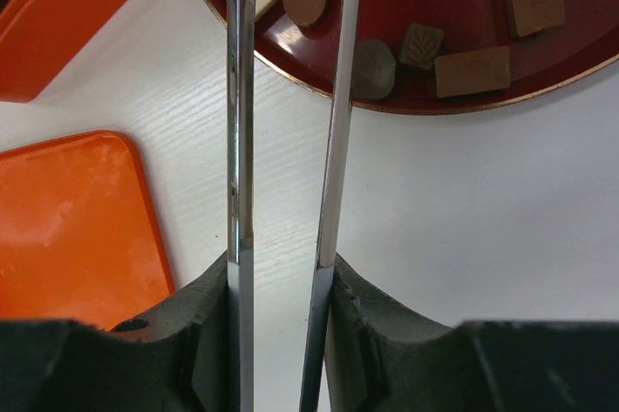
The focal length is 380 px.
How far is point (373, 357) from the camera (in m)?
0.062
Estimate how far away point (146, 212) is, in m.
0.270
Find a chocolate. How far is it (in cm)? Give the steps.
Pixel: (472, 73)
Edges: (436, 77), (509, 66)
Size in the image = √((509 - 436)² + (77 - 66)²) = 74 px
Actual size ≈ 3.6 cm
Depth = focal length × actual size / size in the image = 380 × 3.6 / 74 = 18.5 cm
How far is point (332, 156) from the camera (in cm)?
10.6
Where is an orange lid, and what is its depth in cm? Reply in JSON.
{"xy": [45, 209], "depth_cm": 28.9}
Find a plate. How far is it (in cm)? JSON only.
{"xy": [608, 26], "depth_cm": 18.8}
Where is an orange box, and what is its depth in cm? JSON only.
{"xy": [40, 30], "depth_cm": 22.3}
